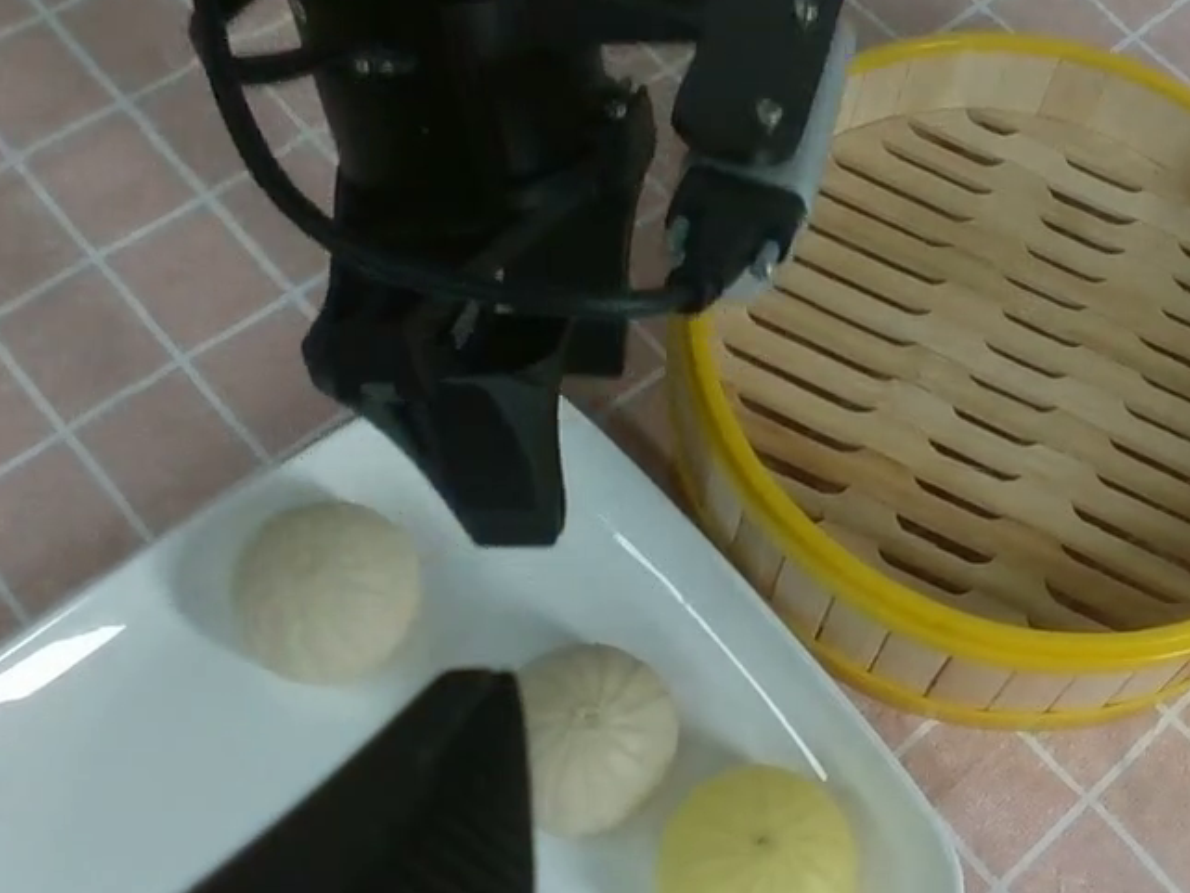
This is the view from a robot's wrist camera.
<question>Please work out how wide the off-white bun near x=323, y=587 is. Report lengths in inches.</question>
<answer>2.0 inches</answer>
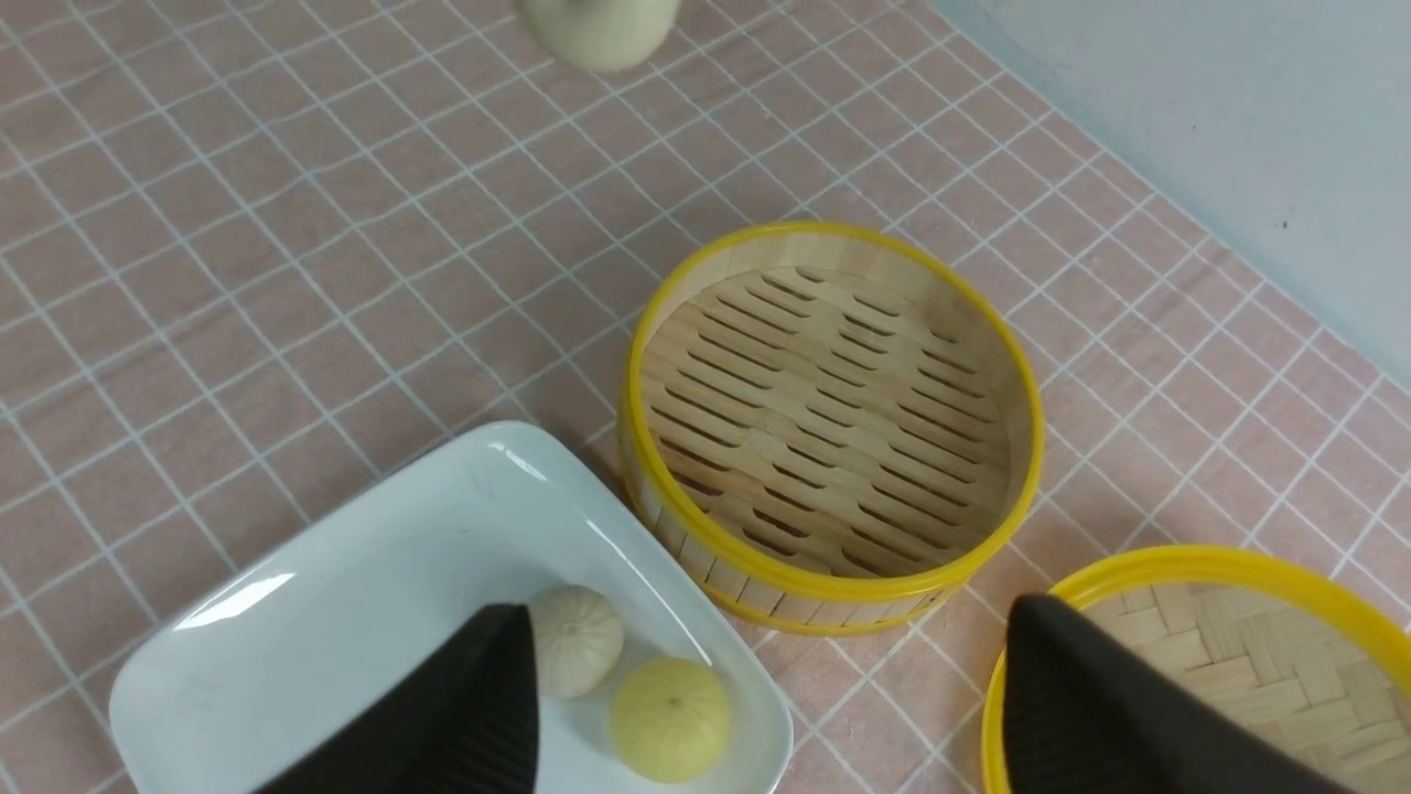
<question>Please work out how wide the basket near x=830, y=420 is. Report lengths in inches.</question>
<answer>8.8 inches</answer>
